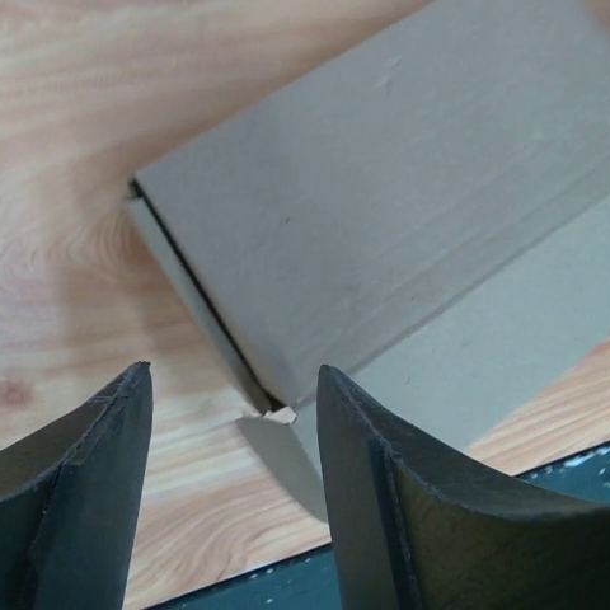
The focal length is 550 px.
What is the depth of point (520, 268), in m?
0.174
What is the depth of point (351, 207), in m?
0.175
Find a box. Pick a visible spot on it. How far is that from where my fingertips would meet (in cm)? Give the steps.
Where the fingertips would meet: pixel (233, 375), depth ≈ 14.9 cm
Box: pixel (417, 228), depth ≈ 17.5 cm
Forward = object depth - fingertip depth = 17.5 - 14.9 = 2.6 cm
Right of the fingertips ≈ 5.8 cm
Down from the fingertips ≈ -4.4 cm
Straight-line distance = √(forward² + right² + down²) = √(2.6² + 5.8² + (-4.4)²) = 7.7 cm
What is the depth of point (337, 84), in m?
0.185
